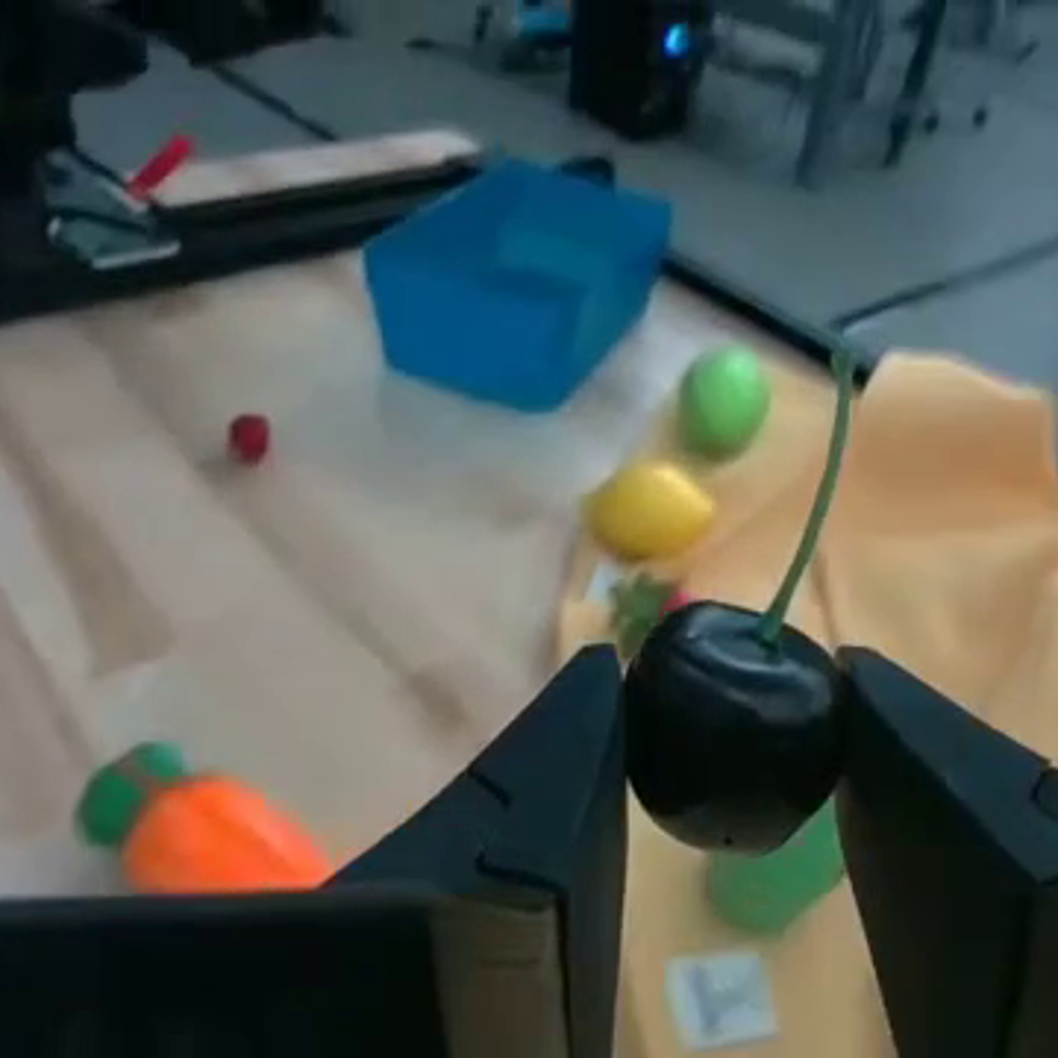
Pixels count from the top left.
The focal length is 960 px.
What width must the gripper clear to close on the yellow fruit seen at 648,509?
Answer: 4.8cm.
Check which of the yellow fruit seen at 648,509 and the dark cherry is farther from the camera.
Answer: The yellow fruit.
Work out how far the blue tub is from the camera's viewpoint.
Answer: 66.5cm.
